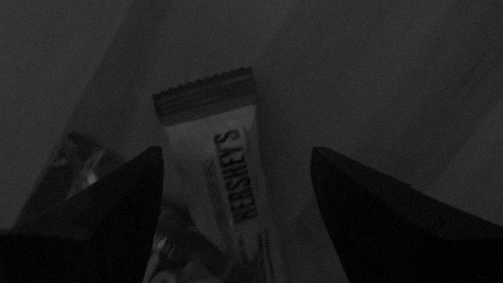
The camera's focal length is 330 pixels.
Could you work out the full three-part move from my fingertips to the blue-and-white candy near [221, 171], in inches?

0.2 inches left, 0.1 inches down, 0.2 inches back

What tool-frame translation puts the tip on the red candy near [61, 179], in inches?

2.4 inches left, 0.4 inches down, 0.1 inches forward

